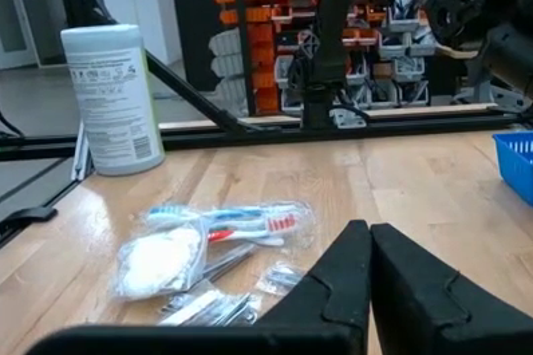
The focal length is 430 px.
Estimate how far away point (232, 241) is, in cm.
44.6
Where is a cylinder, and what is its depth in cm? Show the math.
Position in the image: (105, 52)
Opposite edges: (98, 27), (134, 173)
Size in pixels = √((134 − 98)² + (173 − 27)²) = 150 px
Physical size ≈ 20.9 cm
Distance = focal length × physical size ÷ size in pixels = 430 × 20.9 ÷ 150 = 59.9 cm
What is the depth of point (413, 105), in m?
2.297
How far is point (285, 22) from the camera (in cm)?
231.1
